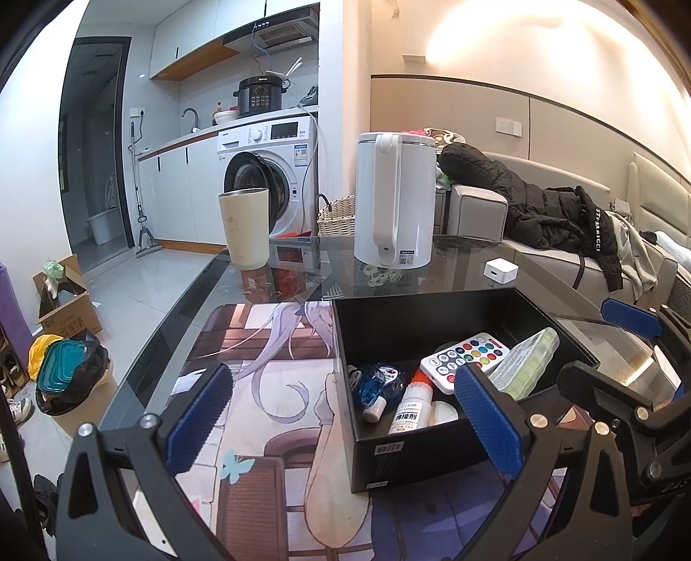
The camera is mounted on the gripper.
The picture puts the spot at column 421, row 381 at a depth of 19 cm.
From the viewpoint of this photo, the green pill case at column 525, row 363 is 14 cm away.
Comparing the red cap at column 420, row 377 and the spot at column 521, row 395, the smaller distance from the camera belongs to the spot at column 521, row 395.
distance from the green pill case at column 525, row 363 to the spot at column 459, row 380 is roughly 8 cm
The beige cup at column 244, row 227 lies at roughly 39 cm from the camera.
From the lens, the small white cube at column 500, row 271 is about 38 cm away.
From the lens, the white kettle at column 393, row 201 is about 34 cm away.
